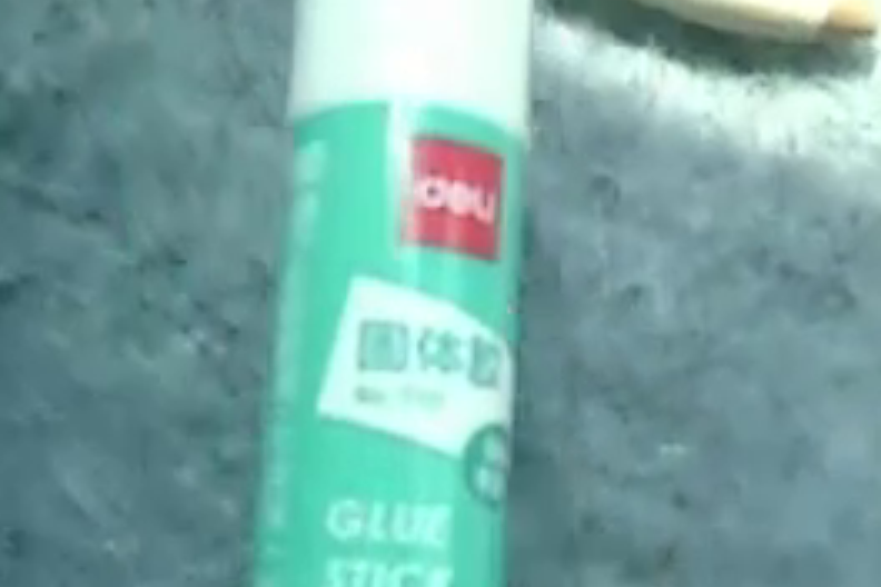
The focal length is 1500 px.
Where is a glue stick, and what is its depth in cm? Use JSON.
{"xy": [395, 468], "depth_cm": 11.9}
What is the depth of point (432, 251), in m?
0.122
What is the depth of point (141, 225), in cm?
16.1
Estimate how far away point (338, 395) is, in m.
0.121
